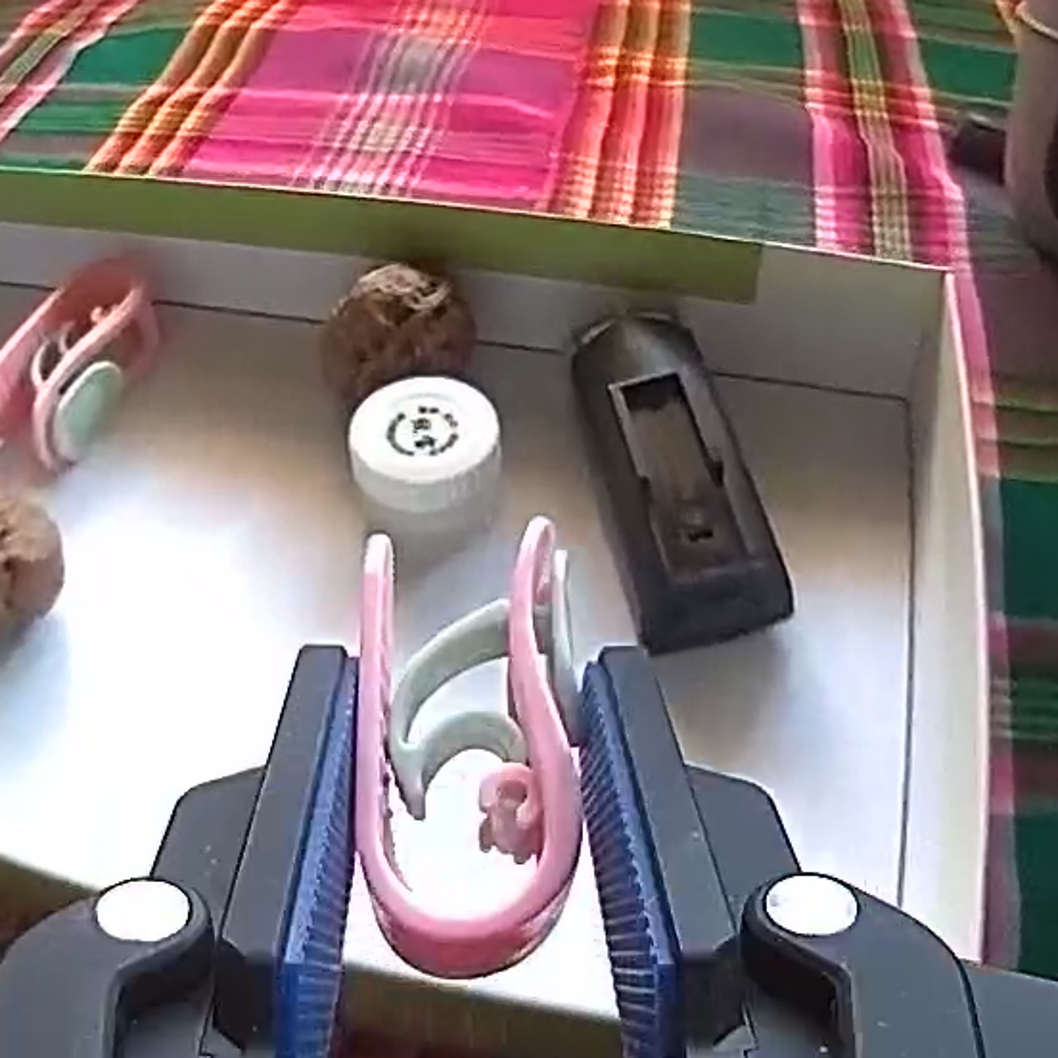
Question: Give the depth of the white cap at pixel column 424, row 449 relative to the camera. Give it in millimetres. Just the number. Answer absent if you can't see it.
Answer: 206

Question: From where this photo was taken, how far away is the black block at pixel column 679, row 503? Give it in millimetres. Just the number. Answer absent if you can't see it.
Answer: 192

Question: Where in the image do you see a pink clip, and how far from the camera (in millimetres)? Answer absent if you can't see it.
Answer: column 476, row 940, 97 mm

